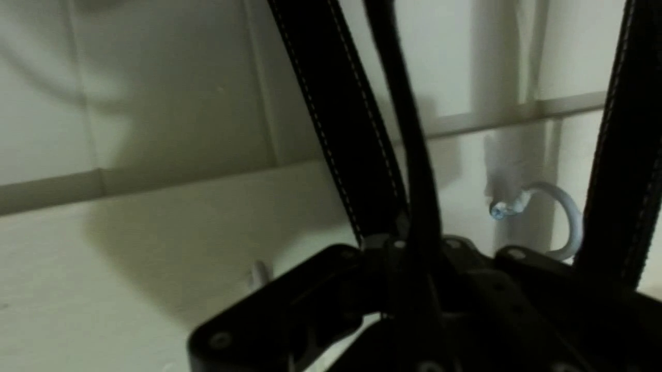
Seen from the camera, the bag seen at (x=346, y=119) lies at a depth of 17 centimeters.
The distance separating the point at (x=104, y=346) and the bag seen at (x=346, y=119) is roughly 16 centimeters.
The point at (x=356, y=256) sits 12 centimeters from the camera.
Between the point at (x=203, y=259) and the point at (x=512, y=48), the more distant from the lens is the point at (x=512, y=48).
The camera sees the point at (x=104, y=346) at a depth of 19 centimeters.
